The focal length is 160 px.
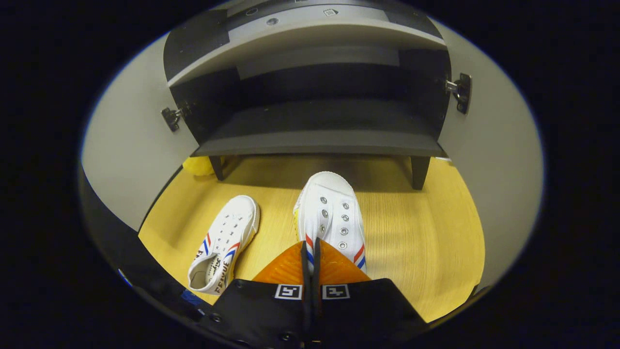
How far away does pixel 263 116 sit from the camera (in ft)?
1.054

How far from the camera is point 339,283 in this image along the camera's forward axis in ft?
0.235

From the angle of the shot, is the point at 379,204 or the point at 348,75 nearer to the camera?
the point at 379,204

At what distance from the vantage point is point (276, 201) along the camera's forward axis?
0.289m

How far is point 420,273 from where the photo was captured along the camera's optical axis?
0.146 metres

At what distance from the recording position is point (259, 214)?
0.896 feet

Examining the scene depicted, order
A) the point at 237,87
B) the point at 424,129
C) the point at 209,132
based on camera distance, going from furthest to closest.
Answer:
1. the point at 237,87
2. the point at 209,132
3. the point at 424,129

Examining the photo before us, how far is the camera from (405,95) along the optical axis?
287mm

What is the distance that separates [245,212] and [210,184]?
0.644 ft

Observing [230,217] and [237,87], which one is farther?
[237,87]

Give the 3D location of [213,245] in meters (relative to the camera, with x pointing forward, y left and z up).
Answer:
(0.190, 0.157, -0.122)

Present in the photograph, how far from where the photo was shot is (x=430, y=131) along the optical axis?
18.8 centimetres

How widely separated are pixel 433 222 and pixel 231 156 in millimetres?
543

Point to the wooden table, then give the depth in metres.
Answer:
(426, 243), 0.180 metres

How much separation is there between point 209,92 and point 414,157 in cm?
47.8

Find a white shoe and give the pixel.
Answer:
(330, 213)

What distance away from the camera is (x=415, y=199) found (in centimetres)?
24.3

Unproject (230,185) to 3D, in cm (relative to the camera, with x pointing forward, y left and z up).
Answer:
(33.7, 19.5, -2.1)

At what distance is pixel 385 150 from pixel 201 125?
0.373 m

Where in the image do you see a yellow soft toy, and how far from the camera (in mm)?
[198,166], 327 mm
